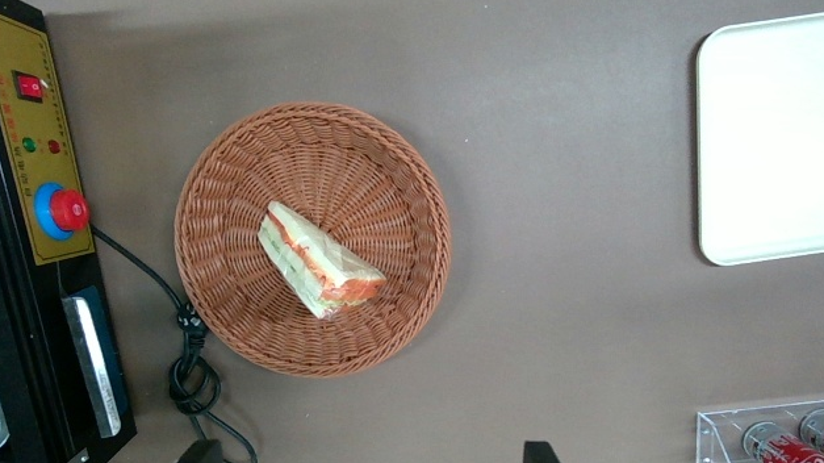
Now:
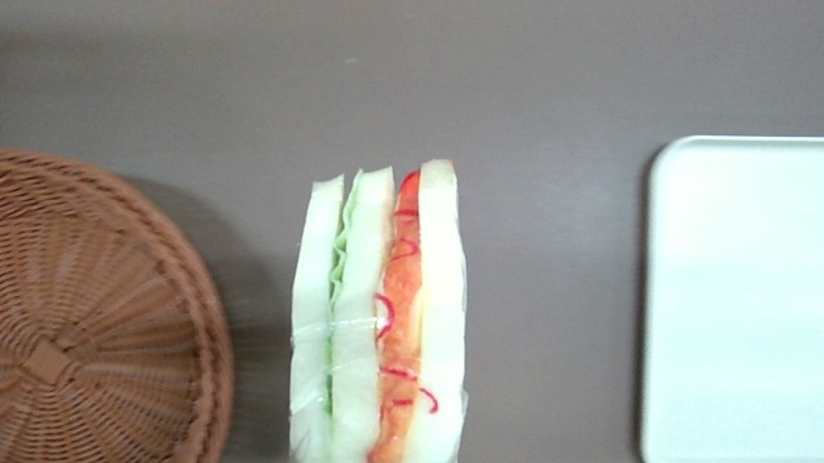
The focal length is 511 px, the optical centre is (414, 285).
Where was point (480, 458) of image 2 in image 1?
[595, 266]
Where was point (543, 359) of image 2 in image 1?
[631, 196]
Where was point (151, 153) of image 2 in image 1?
[359, 91]
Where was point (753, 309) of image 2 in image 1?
[769, 143]
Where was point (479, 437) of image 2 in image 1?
[593, 253]
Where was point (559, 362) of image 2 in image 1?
[642, 196]
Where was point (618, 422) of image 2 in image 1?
[682, 231]
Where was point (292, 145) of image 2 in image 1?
[453, 72]
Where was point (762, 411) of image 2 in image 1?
[777, 210]
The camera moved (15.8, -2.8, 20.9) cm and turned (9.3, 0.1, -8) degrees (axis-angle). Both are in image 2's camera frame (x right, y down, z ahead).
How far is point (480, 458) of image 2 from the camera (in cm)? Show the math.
Match in image 1: (595, 266)
Lens distortion: small
Corrected for the turn = (595, 266) rotated by (-9.3, -0.1, 8) degrees = (591, 375)
Parallax in x = 591 − 480 = 111 px
Pixels from centre = 591 − 414 = 177 px
Depth = (focal length × move right − pixels from centre × move ahead) ÷ parallax = (511 × 15.8 − 177 × 20.9) ÷ 111 = (8073.8 − 3699.3) ÷ 111 = 4374.5 ÷ 111 = 39.4 cm
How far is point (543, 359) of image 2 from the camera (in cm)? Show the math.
Match in image 1: (631, 196)
Lens distortion: small
Corrected for the turn = (631, 196) rotated by (-9.3, -0.1, 8) degrees = (632, 310)
Parallax in x = 632 − 543 = 89 px
Pixels from centre = 632 − 414 = 218 px
Depth = (focal length × move right − pixels from centre × move ahead) ÷ parallax = (511 × 15.8 − 218 × 20.9) ÷ 89 = (8073.8 − 4556.2) ÷ 89 = 3517.6 ÷ 89 = 39.5 cm
